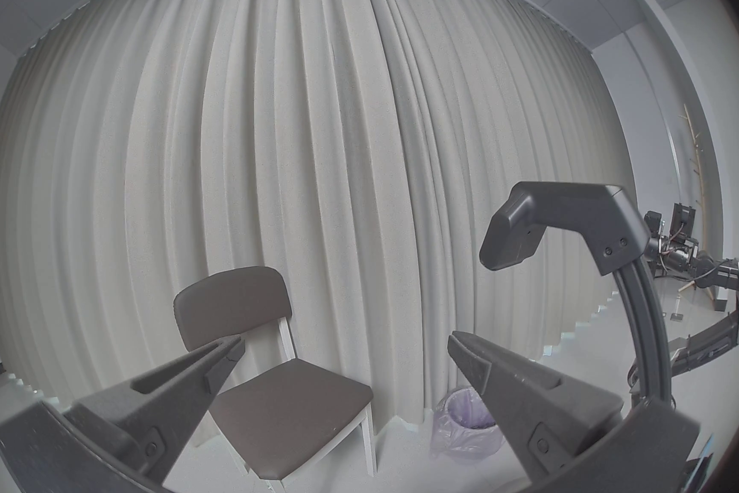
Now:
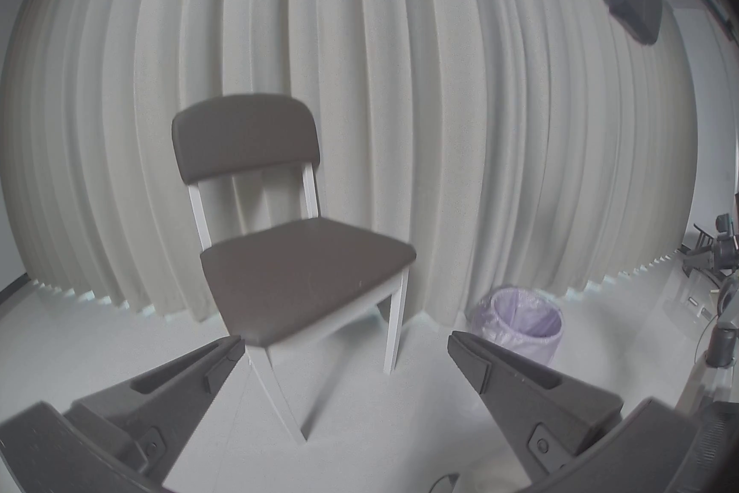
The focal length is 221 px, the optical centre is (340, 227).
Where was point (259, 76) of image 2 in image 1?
[239, 251]
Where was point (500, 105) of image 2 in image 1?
[431, 253]
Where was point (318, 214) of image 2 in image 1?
[294, 356]
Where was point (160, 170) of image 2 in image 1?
[156, 321]
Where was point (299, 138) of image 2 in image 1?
[275, 301]
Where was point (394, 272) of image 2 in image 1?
[358, 410]
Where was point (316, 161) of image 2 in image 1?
[289, 315]
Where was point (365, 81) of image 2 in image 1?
[323, 251]
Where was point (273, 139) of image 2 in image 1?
[255, 307]
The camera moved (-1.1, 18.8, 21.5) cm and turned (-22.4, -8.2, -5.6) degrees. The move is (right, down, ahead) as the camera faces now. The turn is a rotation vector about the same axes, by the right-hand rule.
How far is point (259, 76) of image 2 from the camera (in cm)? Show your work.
Same point in image 1: (239, 251)
Lens distortion: too large to triangulate
Depth by eye ≈ 52.4 cm
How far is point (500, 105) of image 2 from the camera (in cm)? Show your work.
Same point in image 1: (431, 253)
Lens distortion: too large to triangulate
Depth by eye ≈ 50.2 cm
